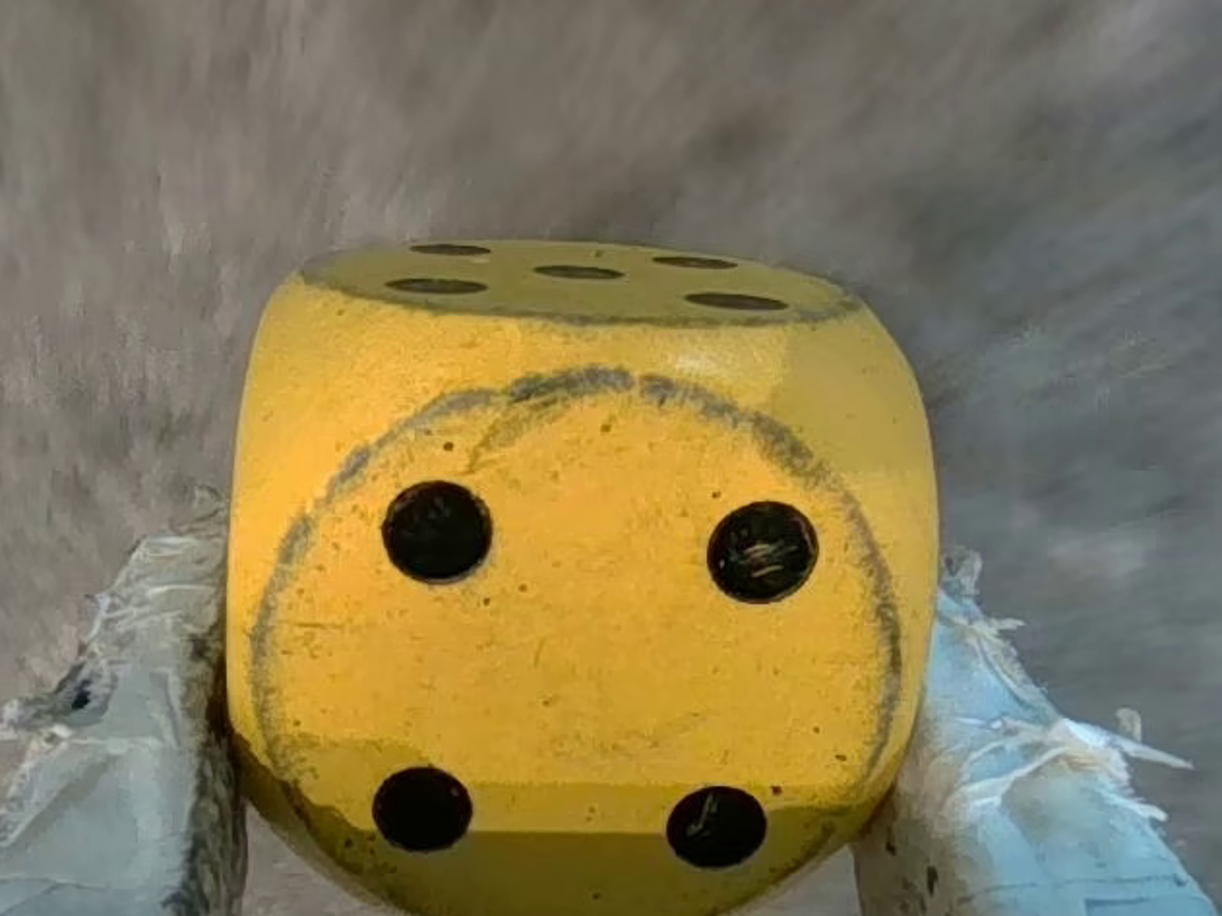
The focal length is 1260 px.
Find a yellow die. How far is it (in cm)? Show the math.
Pixel: (587, 471)
Edges: (227, 579), (933, 611)
Size in the image = √((933 − 227)² + (611 − 579)²) = 707 px
Real size ≈ 5.3 cm
Distance from the camera = focal length × real size / size in the image = 1260 × 5.3 / 707 = 9.4 cm
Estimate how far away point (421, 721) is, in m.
0.095
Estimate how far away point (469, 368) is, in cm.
9.0
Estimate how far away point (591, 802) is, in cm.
9.7
